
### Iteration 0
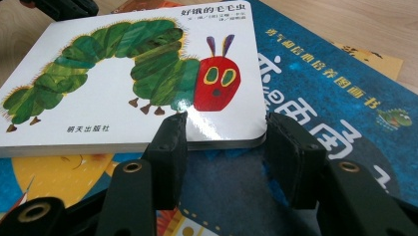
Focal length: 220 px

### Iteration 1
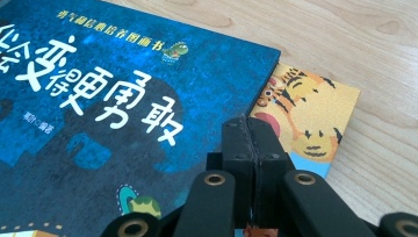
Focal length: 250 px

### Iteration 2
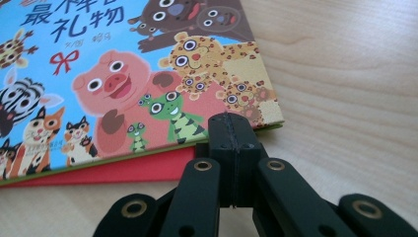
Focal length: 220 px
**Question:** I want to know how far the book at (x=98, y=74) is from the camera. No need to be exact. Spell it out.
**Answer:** one hundred forty millimetres

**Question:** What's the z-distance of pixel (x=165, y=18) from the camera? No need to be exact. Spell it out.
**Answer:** one hundred sixty millimetres

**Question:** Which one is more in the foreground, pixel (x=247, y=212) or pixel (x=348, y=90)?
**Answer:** pixel (x=247, y=212)

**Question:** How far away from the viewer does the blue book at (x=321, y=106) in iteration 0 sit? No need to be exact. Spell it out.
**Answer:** one hundred twenty millimetres

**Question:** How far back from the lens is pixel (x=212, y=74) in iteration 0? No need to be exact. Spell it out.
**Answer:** one hundred twenty-five millimetres

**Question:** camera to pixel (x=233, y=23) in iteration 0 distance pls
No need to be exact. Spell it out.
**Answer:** one hundred sixty-two millimetres

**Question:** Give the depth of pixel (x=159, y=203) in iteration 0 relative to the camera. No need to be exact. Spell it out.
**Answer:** seventy-one millimetres

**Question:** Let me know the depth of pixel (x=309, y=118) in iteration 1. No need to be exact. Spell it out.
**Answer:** one hundred fifteen millimetres

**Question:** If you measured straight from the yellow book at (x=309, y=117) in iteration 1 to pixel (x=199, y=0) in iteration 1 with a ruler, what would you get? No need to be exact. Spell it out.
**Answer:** one hundred forty-five millimetres

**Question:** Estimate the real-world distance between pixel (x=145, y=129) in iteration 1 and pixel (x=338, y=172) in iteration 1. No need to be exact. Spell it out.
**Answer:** ninety-four millimetres

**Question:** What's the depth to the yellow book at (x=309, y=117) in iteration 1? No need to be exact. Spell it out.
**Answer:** one hundred sixteen millimetres

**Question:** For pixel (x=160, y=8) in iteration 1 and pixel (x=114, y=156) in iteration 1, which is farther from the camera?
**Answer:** pixel (x=160, y=8) in iteration 1

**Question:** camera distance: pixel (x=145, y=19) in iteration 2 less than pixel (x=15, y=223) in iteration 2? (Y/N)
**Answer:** N

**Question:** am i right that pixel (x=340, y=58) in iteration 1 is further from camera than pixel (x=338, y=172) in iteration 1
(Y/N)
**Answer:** Y

